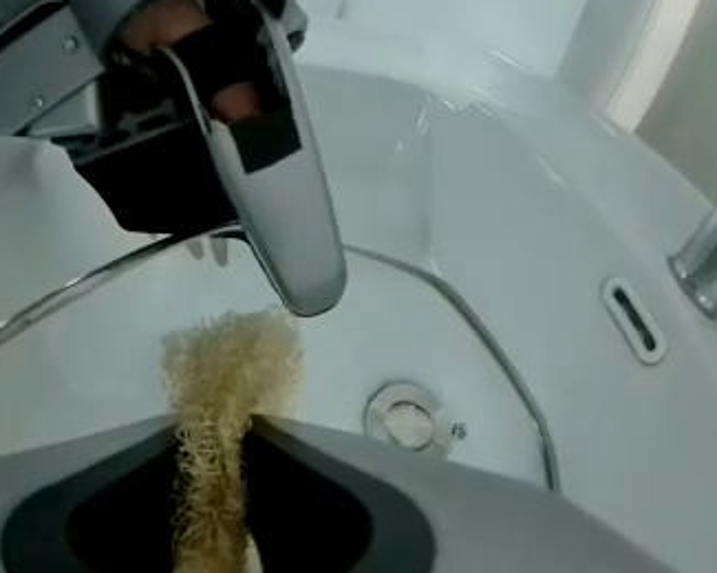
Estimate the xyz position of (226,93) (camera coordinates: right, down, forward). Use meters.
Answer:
(-0.037, -0.060, 0.086)

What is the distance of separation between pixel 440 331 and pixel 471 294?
41mm

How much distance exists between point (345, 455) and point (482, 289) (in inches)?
9.14

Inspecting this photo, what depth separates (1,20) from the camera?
0.141ft

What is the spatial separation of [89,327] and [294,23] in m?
0.22

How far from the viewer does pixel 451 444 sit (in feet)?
0.77

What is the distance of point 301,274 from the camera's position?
11.2 centimetres

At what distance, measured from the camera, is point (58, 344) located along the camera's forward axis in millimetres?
158

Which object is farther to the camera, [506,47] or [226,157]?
[506,47]

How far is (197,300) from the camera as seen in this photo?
0.22 metres

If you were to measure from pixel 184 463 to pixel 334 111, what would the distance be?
35.3cm

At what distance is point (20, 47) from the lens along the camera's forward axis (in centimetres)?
5.0

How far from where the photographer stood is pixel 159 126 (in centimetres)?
10.8

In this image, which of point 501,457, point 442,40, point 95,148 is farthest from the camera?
point 442,40

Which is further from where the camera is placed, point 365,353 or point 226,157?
point 365,353

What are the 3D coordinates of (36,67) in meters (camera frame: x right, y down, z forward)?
(-0.092, -0.068, 0.055)

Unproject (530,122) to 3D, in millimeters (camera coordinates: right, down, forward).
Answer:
(171, -146, 302)

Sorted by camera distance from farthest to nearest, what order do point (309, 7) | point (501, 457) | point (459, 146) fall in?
point (309, 7) > point (459, 146) > point (501, 457)

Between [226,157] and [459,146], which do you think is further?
[459,146]

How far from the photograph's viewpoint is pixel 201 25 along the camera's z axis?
76 millimetres

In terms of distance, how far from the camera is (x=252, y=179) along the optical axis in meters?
0.09

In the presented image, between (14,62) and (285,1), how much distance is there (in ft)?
0.29

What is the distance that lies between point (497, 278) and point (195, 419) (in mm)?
253
